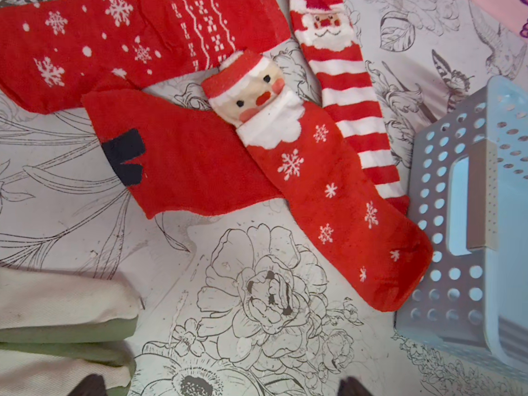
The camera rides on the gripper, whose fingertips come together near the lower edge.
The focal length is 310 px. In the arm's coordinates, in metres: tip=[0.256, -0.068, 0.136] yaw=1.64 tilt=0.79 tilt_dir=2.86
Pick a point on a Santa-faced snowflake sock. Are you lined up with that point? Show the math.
Santa-faced snowflake sock: pixel (357, 230)
Where the gripper would land if lowered vertically: (160, 345)
Error right in the picture ≈ 0.158 m
Error up in the picture ≈ 0.081 m
Picture right, in the arm's axes = (cos(yaw), sin(yaw)) = (cos(1.64), sin(1.64)) = (-0.069, 0.998)
Picture up, in the arm's axes = (-sin(yaw), cos(yaw)) = (-0.998, -0.069)
Move = error right * picture right + error up * picture up = 0.158 * (-0.069, 0.998) + 0.081 * (-0.998, -0.069) = (-0.092, 0.152) m
New position = tip + move = (0.256, -0.068) + (-0.092, 0.152) = (0.164, 0.084) m
Length of the move = sqrt((-0.092)^2 + 0.152^2) = 0.178 m
Lined up (within 0.02 m)? 0.178 >= 0.02, so no
